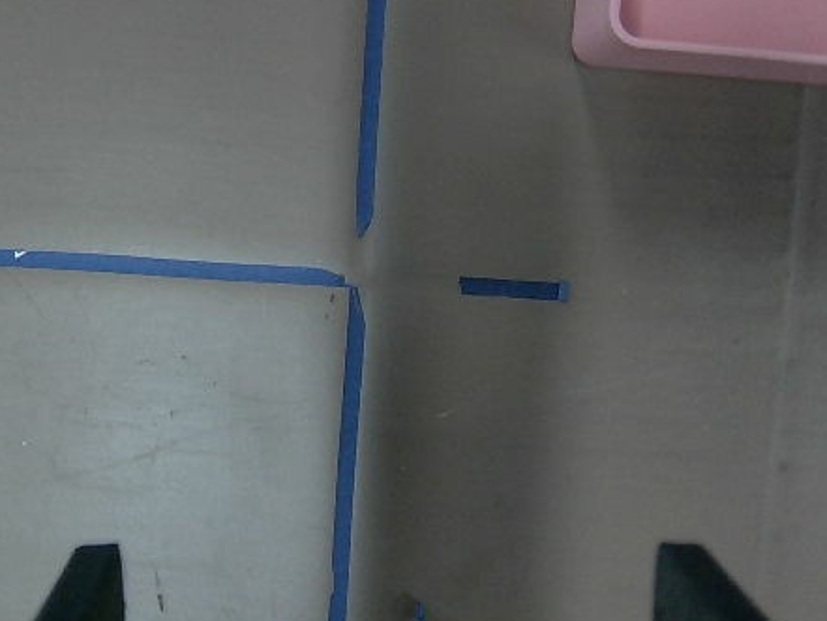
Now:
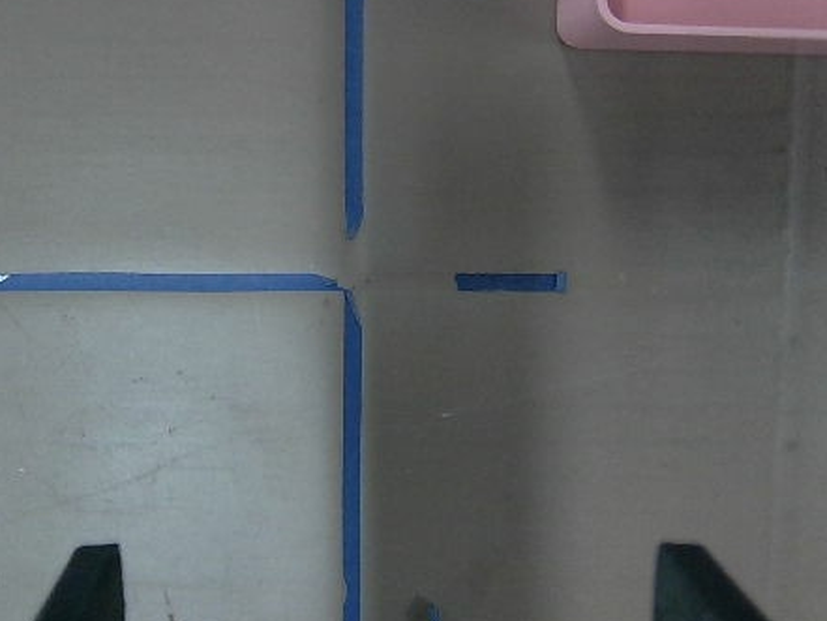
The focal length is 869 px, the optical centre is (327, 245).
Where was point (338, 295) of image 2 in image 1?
[344, 291]
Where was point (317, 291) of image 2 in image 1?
[324, 286]
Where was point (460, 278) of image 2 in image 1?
[464, 282]
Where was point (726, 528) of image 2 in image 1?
[714, 546]
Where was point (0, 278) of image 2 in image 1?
[17, 254]
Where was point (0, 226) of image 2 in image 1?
[21, 203]
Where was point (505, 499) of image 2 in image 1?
[496, 503]
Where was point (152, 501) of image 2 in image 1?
[150, 483]
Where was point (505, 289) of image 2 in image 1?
[507, 296]
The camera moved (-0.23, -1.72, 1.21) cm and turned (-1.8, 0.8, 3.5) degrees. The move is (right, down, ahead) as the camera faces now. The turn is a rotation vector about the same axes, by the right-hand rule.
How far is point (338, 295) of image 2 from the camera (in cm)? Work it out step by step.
Match in image 1: (344, 291)
Lens distortion: small
With the camera's turn undone = (344, 291) rotated by (1.8, -0.8, -3.5) degrees = (334, 263)
Parallax in y = 263 - 295 = -32 px
Pixels from centre = 263 - 245 = 18 px
Depth = (focal length · move down - pixels from centre · move ahead) / parallax = (869 · (-1.72) - 18 · 1.21) / (-32) = (-1494.68 - 21.78) / (-32) = -1516.46 / (-32) = 47.4 cm
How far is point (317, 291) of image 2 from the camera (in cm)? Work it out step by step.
Match in image 1: (324, 286)
Lens distortion: small
With the camera's turn undone = (324, 286) rotated by (1.8, -0.8, -3.5) degrees = (314, 259)
Parallax in y = 259 - 291 = -32 px
Pixels from centre = 259 - 245 = 14 px
Depth = (focal length · move down - pixels from centre · move ahead) / parallax = (869 · (-1.72) - 14 · 1.21) / (-32) = (-1494.68 - 16.94) / (-32) = -1511.62 / (-32) = 47.2 cm
